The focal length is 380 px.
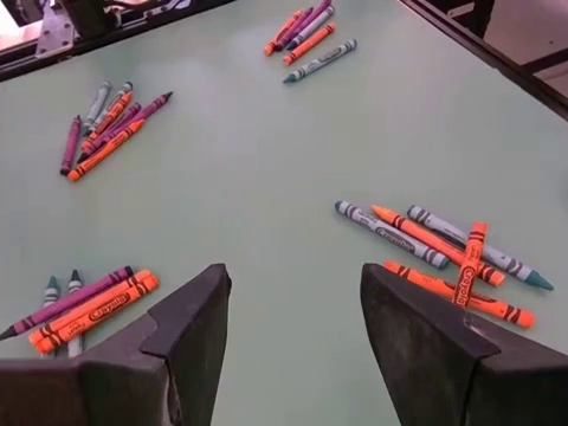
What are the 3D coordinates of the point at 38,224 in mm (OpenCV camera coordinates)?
(-217, 10, 324)

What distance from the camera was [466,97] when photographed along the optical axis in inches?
13.66

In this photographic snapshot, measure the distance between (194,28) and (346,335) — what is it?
45.6cm

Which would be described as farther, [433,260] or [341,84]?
[341,84]

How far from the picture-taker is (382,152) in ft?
1.056

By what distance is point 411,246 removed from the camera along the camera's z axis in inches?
10.12

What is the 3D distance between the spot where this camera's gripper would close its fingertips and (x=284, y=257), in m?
0.162

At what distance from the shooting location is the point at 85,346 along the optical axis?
245 millimetres

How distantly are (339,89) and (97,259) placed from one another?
0.888 feet

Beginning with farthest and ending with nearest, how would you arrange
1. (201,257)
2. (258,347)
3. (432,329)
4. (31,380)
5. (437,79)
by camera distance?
(437,79), (201,257), (258,347), (432,329), (31,380)

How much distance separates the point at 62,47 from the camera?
0.501 m

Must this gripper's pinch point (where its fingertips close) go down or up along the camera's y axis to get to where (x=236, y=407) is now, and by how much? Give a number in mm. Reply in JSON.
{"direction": "down", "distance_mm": 90}

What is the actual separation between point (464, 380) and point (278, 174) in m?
0.268

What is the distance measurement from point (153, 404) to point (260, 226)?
23.9cm

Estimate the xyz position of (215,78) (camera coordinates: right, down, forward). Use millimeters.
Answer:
(-77, -151, 426)

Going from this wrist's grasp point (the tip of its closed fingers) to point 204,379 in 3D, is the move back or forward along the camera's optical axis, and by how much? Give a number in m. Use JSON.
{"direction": "back", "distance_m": 0.033}

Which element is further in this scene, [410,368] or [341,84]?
[341,84]

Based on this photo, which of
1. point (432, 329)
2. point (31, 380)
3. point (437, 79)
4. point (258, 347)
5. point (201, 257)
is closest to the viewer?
point (31, 380)

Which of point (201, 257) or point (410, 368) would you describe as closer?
point (410, 368)

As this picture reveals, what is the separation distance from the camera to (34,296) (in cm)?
27.7

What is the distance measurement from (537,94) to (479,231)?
167 millimetres

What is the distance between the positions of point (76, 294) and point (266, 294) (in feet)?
0.436

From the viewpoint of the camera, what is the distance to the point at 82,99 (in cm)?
44.1

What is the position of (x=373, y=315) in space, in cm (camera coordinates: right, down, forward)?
(2.2, 2.5, 9.7)

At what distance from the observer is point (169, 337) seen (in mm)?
63

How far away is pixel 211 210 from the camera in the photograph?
0.307 metres

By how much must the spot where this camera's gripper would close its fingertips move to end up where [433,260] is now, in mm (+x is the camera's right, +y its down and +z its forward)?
(92, 11, 139)
